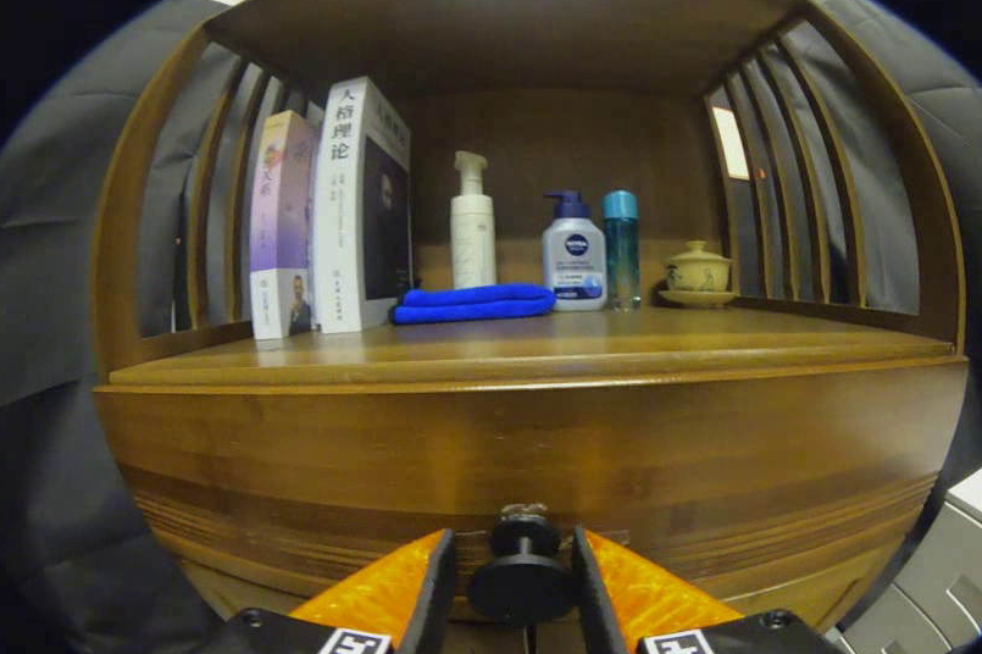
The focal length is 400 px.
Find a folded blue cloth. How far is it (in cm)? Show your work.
Location: (473, 303)
Endpoints: (396, 308), (555, 298)
Span in the image = √((555 - 396)² + (308 - 298)²) = 159 px
Real span ≈ 12.8 cm
Depth = focal length × real span / span in the image = 400 × 12.8 / 159 = 32.2 cm
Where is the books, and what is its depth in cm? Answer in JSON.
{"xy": [331, 210], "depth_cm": 25.0}
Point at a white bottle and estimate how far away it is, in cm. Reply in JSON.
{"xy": [472, 222], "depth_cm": 34.8}
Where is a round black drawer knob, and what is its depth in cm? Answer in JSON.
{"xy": [522, 583], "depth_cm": 11.7}
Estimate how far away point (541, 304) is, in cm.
31.7
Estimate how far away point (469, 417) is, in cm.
14.3
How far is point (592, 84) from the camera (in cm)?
38.6
